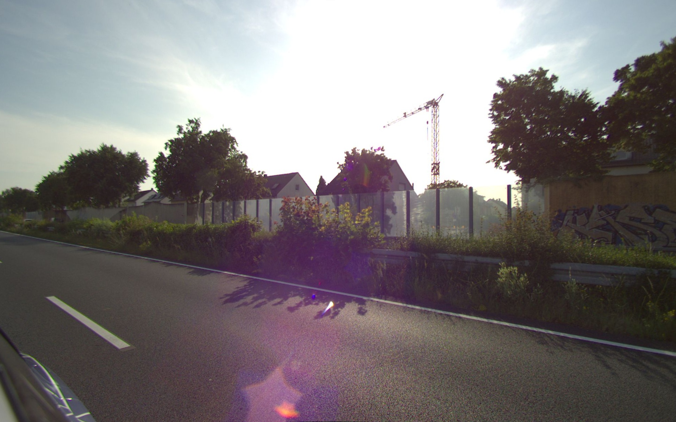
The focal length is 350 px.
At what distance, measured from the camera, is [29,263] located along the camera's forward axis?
1177 cm

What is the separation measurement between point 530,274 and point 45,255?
57.0 ft

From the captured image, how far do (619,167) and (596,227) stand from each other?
21397 millimetres

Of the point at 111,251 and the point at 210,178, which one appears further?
the point at 210,178

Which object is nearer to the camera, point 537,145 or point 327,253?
point 327,253

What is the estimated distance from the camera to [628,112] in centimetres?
1546

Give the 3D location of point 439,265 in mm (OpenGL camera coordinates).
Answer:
(2047, -1037, -6763)

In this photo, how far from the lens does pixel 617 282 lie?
5122 millimetres

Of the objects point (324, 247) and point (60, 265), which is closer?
point (324, 247)

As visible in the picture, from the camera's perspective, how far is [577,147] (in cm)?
1912

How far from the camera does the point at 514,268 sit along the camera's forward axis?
6.02 m

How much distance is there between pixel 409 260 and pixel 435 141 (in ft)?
154

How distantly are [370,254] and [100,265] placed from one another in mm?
8683

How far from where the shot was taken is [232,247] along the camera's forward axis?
449 inches

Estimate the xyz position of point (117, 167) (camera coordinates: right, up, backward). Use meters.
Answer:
(-43.02, 8.19, -70.04)

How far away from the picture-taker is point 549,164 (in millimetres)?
19708

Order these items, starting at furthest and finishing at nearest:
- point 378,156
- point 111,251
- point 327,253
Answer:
1. point 378,156
2. point 111,251
3. point 327,253

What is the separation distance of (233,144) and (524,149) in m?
37.7

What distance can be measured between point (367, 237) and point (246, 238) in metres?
4.43

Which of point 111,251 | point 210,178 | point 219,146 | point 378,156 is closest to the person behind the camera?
point 111,251

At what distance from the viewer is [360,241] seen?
27.2 ft

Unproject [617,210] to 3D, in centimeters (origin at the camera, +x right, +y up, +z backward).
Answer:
(1185, -3, -1461)

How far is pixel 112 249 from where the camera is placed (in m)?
16.7
